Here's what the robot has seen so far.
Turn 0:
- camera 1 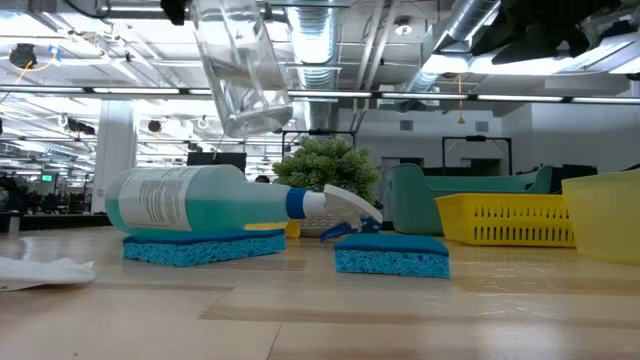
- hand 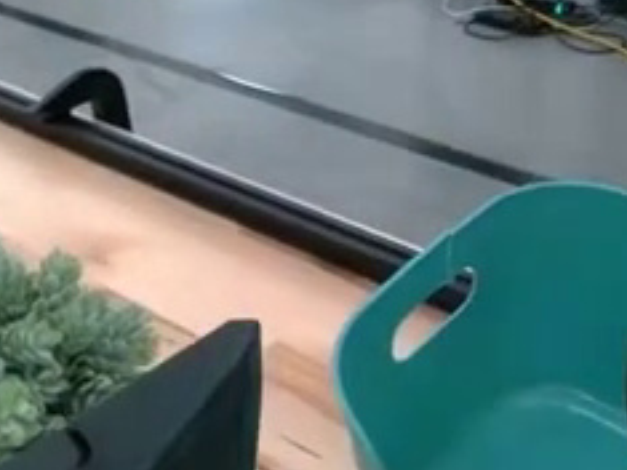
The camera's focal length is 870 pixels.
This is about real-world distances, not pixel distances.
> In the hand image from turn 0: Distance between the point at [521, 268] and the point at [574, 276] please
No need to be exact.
Approximately 3 cm
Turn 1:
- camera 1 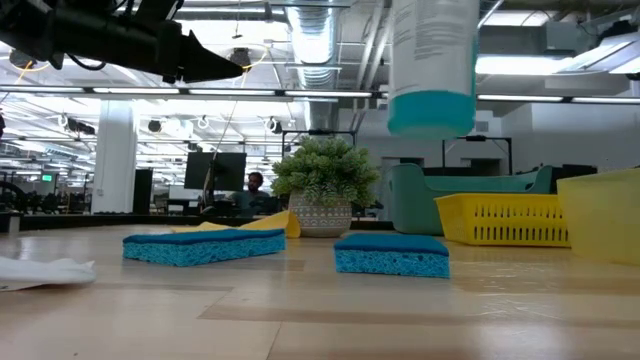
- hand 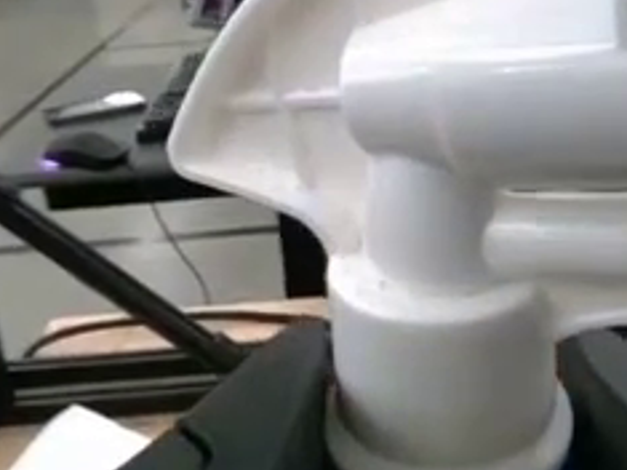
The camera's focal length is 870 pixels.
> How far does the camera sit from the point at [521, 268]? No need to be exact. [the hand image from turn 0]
Approximately 41 cm
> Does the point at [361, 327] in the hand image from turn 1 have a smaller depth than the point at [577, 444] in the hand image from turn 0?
Yes
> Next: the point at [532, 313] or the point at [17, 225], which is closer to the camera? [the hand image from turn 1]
The point at [532, 313]
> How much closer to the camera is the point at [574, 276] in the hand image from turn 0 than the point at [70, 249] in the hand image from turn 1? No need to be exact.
29 cm
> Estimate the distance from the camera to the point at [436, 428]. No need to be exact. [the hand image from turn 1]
Approximately 8 cm
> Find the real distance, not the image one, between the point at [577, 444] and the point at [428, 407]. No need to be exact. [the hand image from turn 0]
Approximately 9 cm
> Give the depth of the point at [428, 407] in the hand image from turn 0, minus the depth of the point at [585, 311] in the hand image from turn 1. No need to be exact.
32 cm
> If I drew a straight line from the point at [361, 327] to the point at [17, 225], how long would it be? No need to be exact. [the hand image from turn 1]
Approximately 65 cm
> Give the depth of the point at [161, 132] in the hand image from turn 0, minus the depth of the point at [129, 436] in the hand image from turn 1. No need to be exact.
177 cm
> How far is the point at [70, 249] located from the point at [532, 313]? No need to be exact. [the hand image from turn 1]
Approximately 65 cm
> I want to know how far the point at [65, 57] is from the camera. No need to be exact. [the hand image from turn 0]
Approximately 288 cm
